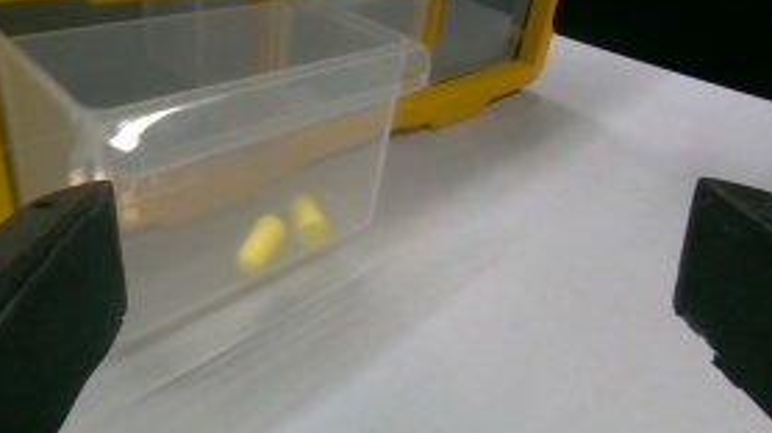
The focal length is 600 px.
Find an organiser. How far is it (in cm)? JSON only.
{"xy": [220, 106], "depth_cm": 15.4}
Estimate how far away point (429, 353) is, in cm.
22.3
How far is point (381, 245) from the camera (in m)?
0.28
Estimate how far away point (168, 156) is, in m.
0.15
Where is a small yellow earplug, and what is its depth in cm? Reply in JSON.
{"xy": [267, 231], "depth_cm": 20.2}
